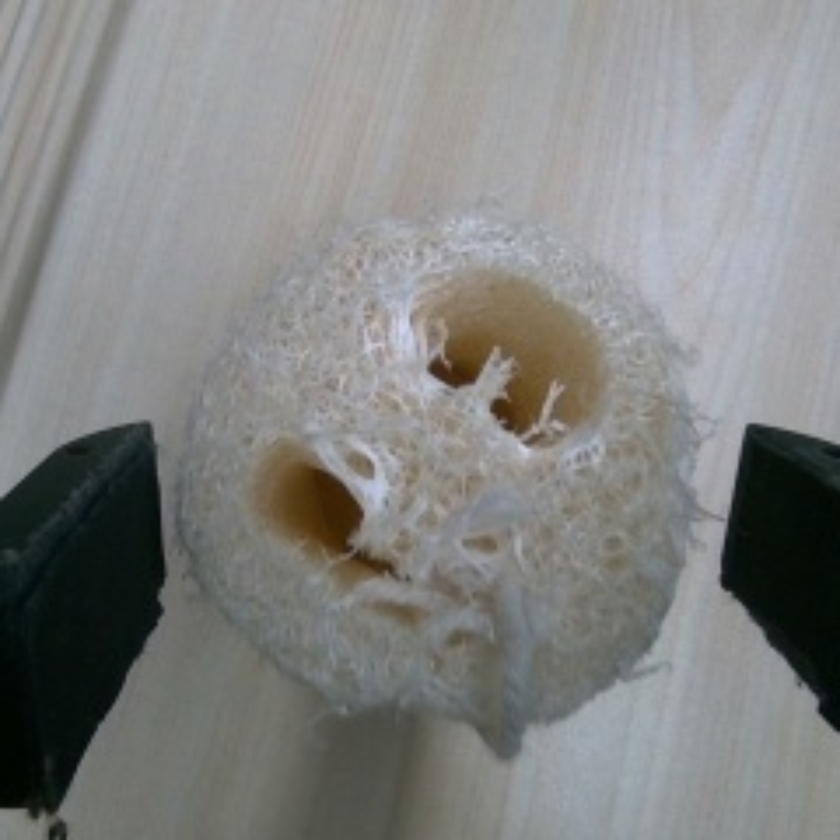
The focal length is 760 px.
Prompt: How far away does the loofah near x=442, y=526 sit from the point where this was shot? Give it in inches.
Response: It's 3.3in away.

